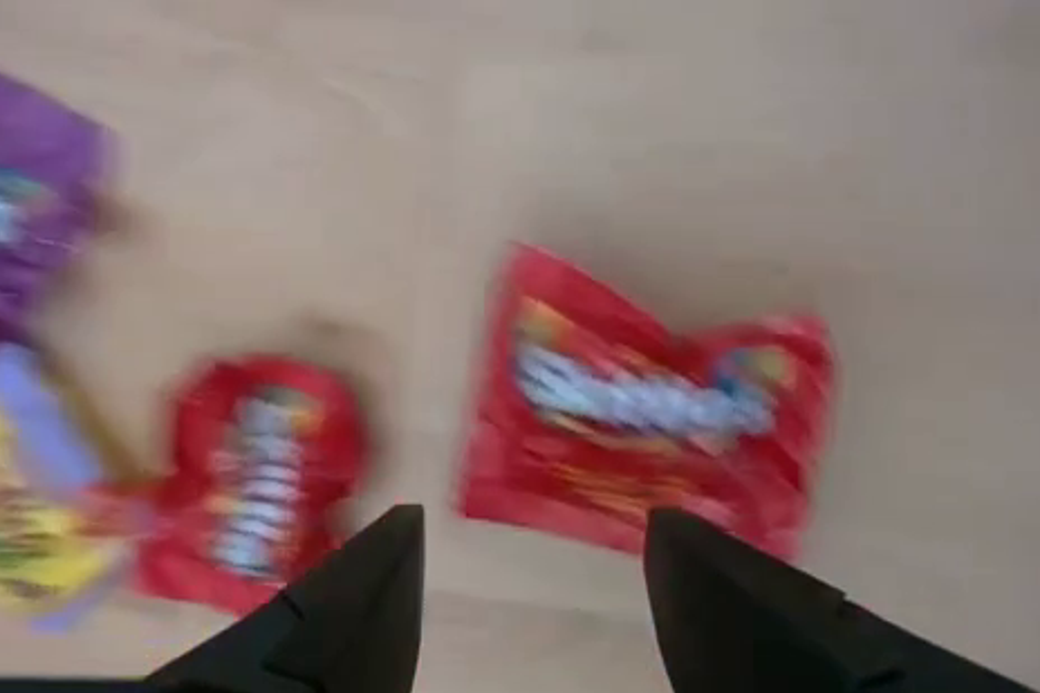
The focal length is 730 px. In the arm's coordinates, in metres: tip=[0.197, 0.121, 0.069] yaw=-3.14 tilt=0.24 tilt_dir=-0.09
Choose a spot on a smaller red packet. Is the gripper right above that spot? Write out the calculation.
Smaller red packet: at (254, 487)
Where the gripper would land: (577, 394)
Offset right in the picture ≈ -0.084 m
Offset up in the picture ≈ -0.033 m
Picture right, in the arm's axes = (cos(yaw), sin(yaw)) = (cos(-3.14), sin(-3.14)) = (-1.000, -0.002)
Picture up, in the arm's axes = (-sin(yaw), cos(yaw)) = (0.002, -1.000)
Move = offset right × picture right + offset up × picture up = -0.084 × (-1.000, -0.002) + (-0.033) × (0.002, -1.000) = (0.084, 0.033) m
Goal = tip + move = (0.197, 0.121) + (0.084, 0.033) = (0.281, 0.154) m
Length of the move = √(0.084² + 0.033²) = 0.090 m
Lined up (within 0.02 m)? 0.090 ≥ 0.02, so no
